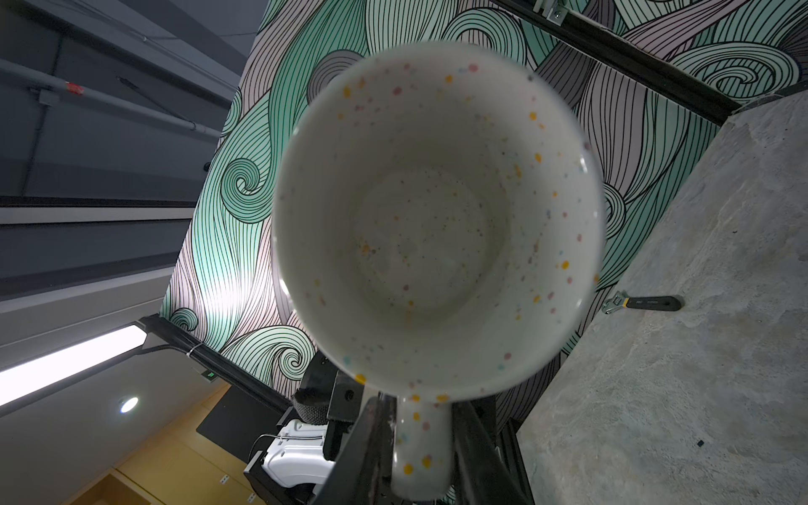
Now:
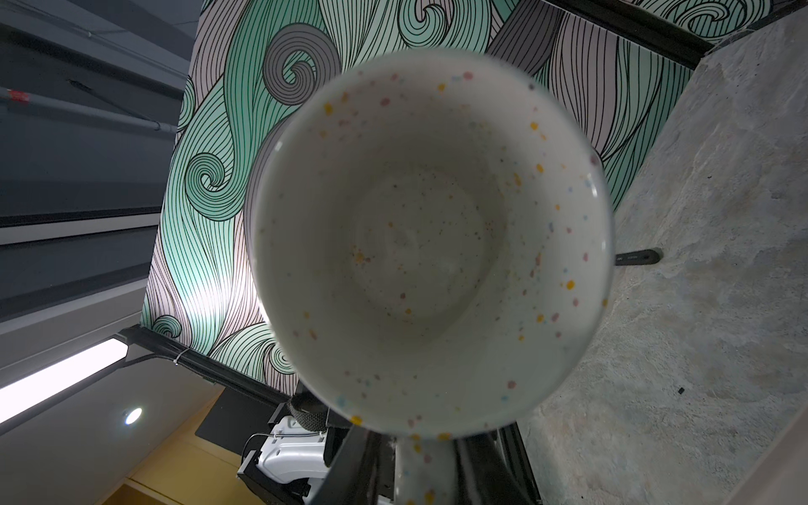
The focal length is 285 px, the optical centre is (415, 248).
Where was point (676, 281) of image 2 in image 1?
[697, 331]
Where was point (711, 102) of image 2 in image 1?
[738, 160]
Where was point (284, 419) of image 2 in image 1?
[291, 423]
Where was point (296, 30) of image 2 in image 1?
[341, 56]
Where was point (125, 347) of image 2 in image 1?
[144, 335]
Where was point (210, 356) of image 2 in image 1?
[221, 353]
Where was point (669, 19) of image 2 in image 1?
[698, 77]
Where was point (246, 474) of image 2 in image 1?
[251, 473]
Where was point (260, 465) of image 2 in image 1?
[265, 465]
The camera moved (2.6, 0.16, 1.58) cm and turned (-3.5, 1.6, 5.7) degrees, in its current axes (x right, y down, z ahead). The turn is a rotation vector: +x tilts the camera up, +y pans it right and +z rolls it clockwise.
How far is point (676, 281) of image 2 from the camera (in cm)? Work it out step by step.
Match in image 1: (697, 331)
Lens distortion: small
With the camera's turn undone = (697, 331) rotated by (3.5, -1.6, -5.7) degrees = (684, 284)
Shift in x = 684 - 676 = 8 px, too small to triangulate
Estimated depth ~ 36.9 cm
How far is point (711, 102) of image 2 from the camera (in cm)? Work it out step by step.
Match in image 1: (738, 160)
Lens distortion: small, but non-square pixels can throw off triangulation
Estimated depth ~ 43.1 cm
